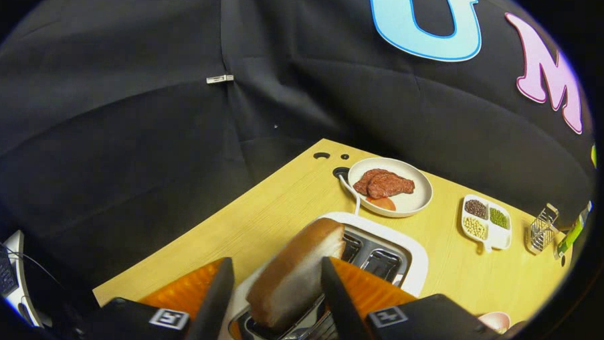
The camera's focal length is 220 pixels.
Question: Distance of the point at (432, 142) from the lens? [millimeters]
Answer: around 523 millimeters

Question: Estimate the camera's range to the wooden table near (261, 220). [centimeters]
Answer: around 38.5 centimeters

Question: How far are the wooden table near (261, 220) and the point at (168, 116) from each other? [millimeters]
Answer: around 466 millimeters

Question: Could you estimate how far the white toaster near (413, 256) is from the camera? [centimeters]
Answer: around 14.8 centimeters

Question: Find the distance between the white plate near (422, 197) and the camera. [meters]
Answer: around 0.434 meters

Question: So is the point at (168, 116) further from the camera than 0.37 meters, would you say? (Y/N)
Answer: Y

